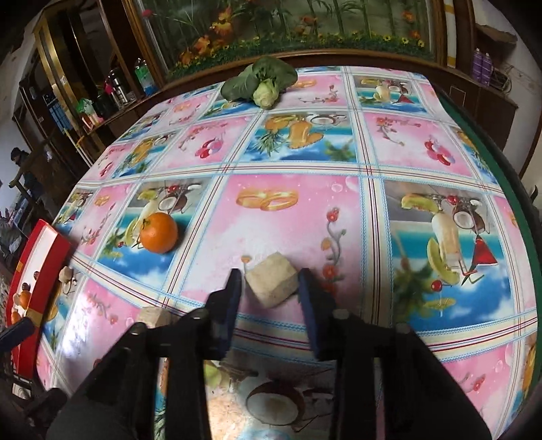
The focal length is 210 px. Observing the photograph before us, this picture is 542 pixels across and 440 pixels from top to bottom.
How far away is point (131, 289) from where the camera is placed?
5.92 inches

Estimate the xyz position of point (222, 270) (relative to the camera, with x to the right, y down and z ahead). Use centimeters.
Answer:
(-3.3, 3.4, 14.5)

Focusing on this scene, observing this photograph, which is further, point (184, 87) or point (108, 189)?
point (184, 87)

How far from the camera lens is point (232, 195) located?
0.191 metres

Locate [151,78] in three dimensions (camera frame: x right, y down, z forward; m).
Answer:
(-0.810, -1.005, 1.017)

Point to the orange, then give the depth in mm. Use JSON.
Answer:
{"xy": [158, 233], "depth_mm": 149}

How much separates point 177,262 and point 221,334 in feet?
0.347

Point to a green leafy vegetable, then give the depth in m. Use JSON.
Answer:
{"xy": [263, 85], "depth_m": 0.281}

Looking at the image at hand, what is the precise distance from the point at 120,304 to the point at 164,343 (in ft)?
0.412

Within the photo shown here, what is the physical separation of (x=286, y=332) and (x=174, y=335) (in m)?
0.070

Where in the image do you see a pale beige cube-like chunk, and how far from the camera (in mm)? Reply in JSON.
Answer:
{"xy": [272, 283], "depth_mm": 110}

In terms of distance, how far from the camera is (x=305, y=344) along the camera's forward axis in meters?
0.104

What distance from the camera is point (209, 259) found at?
153 millimetres

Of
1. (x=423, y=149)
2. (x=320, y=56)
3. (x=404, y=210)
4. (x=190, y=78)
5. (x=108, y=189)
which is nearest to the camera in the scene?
(x=404, y=210)

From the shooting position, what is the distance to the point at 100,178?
32.7 cm

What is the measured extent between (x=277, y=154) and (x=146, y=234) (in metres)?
0.151

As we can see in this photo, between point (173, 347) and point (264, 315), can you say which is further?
point (264, 315)

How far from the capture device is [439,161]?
0.164 m

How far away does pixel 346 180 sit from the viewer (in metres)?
0.172

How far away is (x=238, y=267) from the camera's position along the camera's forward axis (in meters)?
0.144
